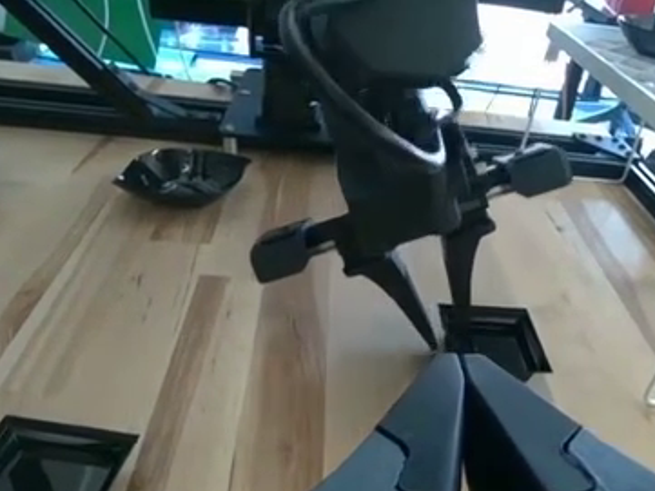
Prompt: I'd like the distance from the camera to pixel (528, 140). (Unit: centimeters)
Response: 64 cm

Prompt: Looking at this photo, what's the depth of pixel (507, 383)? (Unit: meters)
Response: 0.09 m

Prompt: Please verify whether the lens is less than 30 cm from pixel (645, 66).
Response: no

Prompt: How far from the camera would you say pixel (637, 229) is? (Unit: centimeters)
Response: 52 cm

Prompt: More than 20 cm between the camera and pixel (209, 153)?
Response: yes

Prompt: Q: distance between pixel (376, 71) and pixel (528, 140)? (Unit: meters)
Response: 0.45 m

